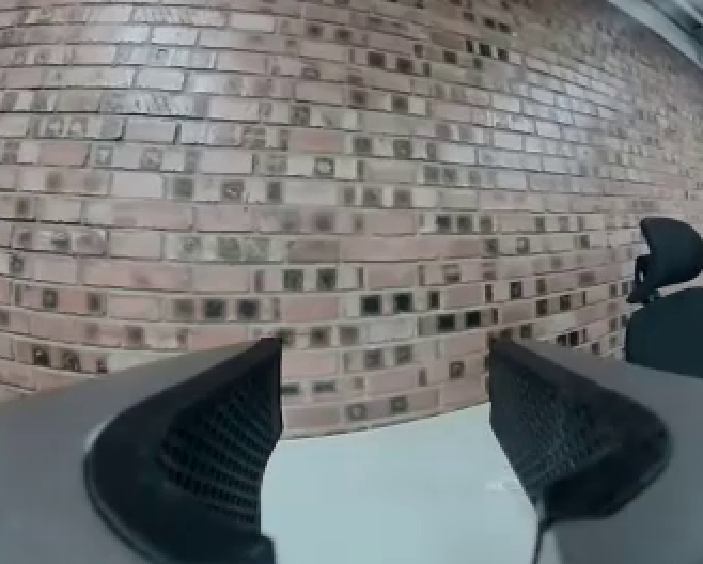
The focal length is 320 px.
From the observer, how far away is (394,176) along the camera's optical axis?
696 mm

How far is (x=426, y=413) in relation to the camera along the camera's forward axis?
0.763 metres

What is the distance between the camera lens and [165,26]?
534 millimetres

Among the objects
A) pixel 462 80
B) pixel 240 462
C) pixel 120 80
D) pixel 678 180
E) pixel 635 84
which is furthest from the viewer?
pixel 678 180

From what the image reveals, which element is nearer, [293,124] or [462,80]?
[293,124]

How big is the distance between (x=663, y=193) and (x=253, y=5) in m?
1.677

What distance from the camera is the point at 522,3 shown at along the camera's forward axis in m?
0.749

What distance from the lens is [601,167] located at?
86.9cm

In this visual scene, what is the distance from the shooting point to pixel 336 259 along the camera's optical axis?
2.242ft

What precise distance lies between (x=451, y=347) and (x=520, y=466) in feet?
2.347

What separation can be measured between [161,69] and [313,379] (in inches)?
29.15

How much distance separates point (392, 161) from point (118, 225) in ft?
1.963

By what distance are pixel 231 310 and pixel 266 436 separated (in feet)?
1.924

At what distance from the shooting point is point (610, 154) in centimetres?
87.9

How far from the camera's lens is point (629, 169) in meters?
0.911

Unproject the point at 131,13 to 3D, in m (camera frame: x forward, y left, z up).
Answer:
(0.507, 0.544, 0.576)

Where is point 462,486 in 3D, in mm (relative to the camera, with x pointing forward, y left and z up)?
(511, -174, -353)

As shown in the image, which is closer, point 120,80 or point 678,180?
point 120,80

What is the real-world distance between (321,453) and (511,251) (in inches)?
25.61

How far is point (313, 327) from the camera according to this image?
2.245ft

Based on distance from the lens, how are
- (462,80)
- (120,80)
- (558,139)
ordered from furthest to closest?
1. (558,139)
2. (462,80)
3. (120,80)

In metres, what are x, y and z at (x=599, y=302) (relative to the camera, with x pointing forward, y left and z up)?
(0.892, -0.790, -0.109)

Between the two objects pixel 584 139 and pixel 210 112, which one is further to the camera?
pixel 584 139
